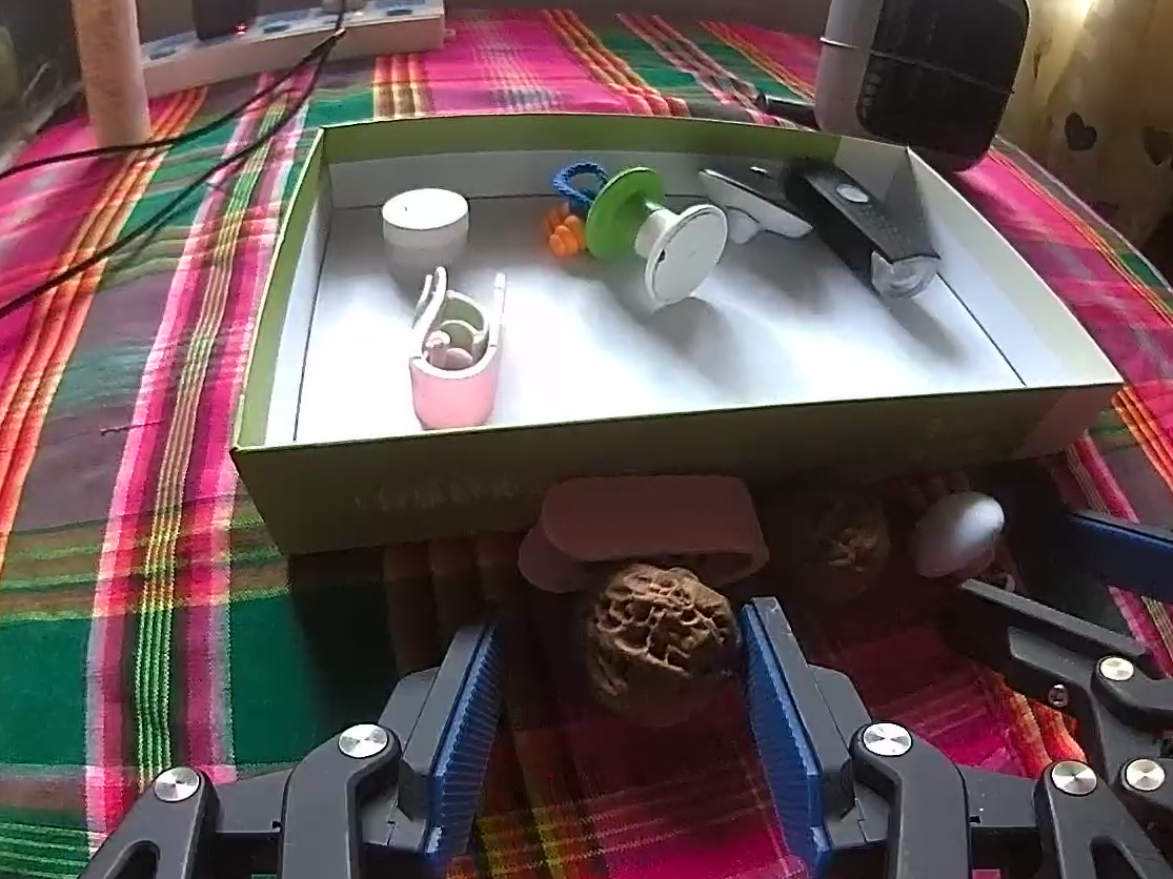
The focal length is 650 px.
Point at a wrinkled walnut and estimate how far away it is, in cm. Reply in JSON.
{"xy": [661, 649], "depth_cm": 10.7}
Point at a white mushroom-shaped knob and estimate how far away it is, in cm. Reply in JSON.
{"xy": [957, 534], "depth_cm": 13.3}
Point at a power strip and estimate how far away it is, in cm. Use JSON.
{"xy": [285, 47], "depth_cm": 30.4}
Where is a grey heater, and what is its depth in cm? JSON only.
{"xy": [921, 42], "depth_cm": 25.6}
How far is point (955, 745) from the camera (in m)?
0.12
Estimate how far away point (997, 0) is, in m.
0.23
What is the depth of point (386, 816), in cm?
6.8
